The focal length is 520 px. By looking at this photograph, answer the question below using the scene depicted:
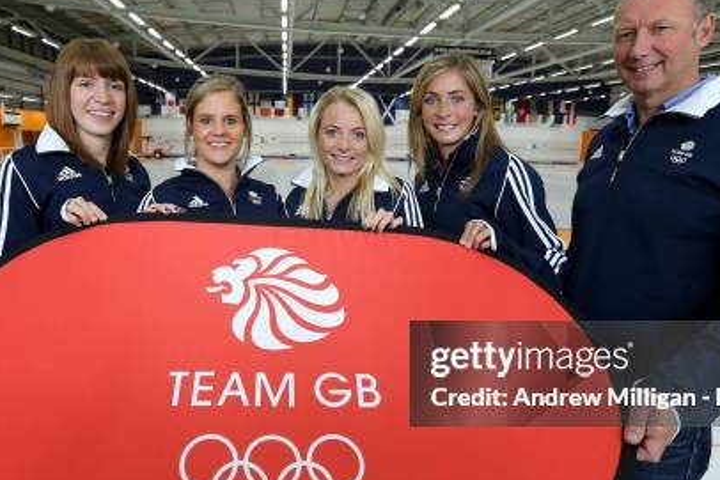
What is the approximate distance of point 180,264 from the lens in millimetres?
1119

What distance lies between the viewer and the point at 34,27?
13.6 meters

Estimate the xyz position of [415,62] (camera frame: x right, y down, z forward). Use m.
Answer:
(2.06, -6.79, 20.55)

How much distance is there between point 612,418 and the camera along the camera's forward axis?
1.06 m

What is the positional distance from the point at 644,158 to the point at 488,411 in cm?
73

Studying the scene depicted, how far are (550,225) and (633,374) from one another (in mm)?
672

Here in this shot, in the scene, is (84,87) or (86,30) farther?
(86,30)

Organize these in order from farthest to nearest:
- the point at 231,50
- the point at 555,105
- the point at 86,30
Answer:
the point at 555,105, the point at 231,50, the point at 86,30

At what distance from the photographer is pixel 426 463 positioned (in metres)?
0.97

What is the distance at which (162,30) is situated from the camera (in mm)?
17581

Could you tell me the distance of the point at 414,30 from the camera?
510 inches

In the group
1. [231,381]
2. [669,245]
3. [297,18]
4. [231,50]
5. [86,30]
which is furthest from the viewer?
[231,50]

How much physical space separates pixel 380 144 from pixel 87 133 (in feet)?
3.01

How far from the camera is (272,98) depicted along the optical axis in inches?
916

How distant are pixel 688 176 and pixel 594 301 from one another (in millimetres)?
351

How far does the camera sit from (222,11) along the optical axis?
50.0 feet

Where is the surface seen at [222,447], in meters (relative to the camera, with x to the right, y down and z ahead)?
(-0.25, 0.38, 0.92)

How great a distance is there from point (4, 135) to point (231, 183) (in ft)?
69.5

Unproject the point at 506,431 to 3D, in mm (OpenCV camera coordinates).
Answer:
(278, 370, 1028)

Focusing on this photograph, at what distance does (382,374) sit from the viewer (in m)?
1.05

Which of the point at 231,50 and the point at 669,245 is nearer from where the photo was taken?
the point at 669,245

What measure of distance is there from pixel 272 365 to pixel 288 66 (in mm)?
18467

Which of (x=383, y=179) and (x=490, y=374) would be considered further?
(x=383, y=179)
